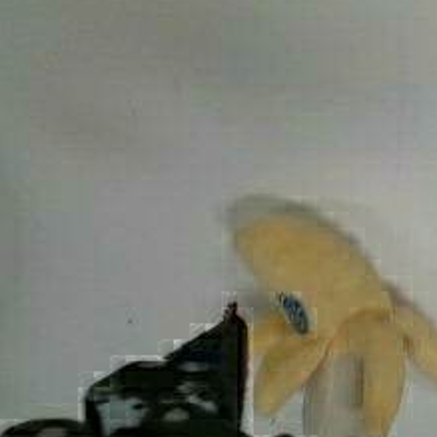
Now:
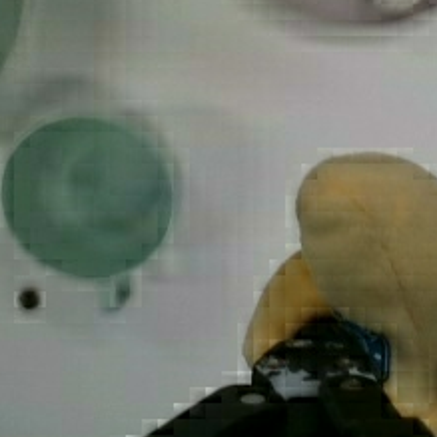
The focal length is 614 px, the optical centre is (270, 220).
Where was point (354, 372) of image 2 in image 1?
on the gripper
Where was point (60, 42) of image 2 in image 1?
out of view
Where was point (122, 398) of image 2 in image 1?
out of view
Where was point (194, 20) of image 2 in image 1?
out of view
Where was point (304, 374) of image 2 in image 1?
on the gripper
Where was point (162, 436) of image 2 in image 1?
on the gripper
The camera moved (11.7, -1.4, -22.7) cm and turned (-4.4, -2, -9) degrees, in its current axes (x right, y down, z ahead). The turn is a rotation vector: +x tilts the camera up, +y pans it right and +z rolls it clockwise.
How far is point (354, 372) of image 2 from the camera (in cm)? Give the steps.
Same point in image 1: it moves with the camera, so can't triangulate
Depth ≈ 12.0 cm
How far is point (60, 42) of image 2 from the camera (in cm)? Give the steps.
Same point in image 1: out of view, so can't triangulate
Depth ≈ 51.7 cm
